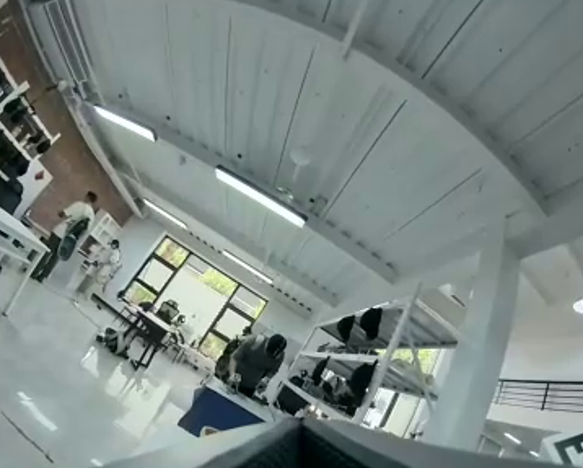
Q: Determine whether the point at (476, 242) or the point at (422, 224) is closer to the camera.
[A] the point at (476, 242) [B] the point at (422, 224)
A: [A] the point at (476, 242)
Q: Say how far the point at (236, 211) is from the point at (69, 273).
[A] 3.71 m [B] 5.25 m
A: [A] 3.71 m
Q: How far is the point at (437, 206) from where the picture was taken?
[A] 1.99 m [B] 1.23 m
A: [A] 1.99 m
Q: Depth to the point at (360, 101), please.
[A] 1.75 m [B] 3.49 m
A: [A] 1.75 m
